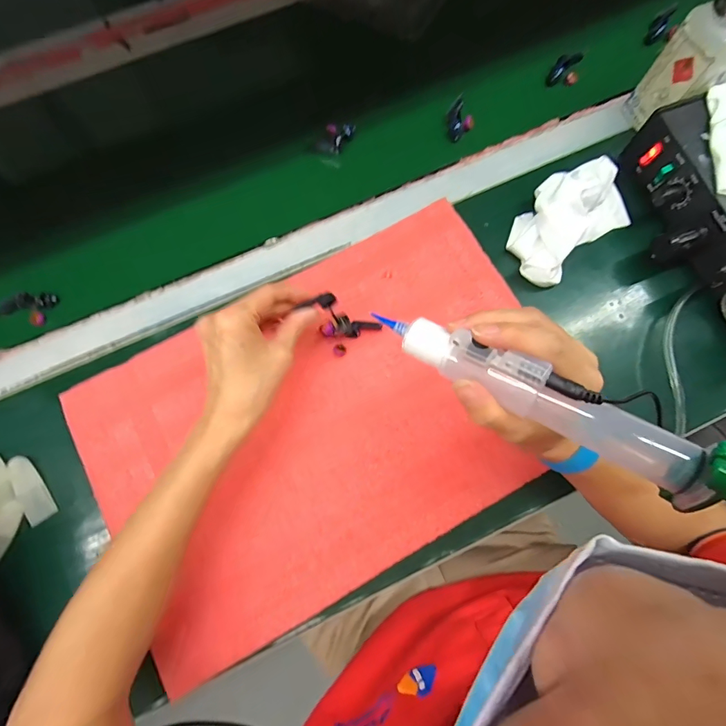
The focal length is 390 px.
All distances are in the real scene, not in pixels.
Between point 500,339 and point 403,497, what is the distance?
0.19m

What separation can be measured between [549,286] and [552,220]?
0.195ft

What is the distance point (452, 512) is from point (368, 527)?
0.235ft

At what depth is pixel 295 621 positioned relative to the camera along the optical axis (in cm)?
31.4

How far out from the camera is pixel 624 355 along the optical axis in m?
0.37

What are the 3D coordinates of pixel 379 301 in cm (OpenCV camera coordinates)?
(1.6, -5.8, 37.4)

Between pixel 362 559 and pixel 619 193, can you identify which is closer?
pixel 362 559

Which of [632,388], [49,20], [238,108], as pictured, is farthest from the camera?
[49,20]

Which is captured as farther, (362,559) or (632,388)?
(632,388)

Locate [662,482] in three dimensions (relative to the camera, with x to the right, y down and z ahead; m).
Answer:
(0.143, 0.057, 0.188)

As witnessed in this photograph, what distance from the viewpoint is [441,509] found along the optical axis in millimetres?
329

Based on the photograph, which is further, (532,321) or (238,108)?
(238,108)

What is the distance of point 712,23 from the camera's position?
0.33m

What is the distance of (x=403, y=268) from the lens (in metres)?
0.38

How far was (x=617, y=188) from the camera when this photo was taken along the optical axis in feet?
1.31

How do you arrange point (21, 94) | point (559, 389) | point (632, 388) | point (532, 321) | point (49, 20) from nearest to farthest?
point (559, 389)
point (532, 321)
point (632, 388)
point (21, 94)
point (49, 20)

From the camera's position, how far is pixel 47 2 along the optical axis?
2.104 feet

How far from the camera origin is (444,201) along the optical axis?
1.300ft

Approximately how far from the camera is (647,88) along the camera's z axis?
0.39m

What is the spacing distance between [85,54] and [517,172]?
0.51 m

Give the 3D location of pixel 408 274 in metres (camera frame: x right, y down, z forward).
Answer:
(0.045, -0.086, 0.381)

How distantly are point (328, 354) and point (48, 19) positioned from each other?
0.81m

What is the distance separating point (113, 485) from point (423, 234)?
1.191ft
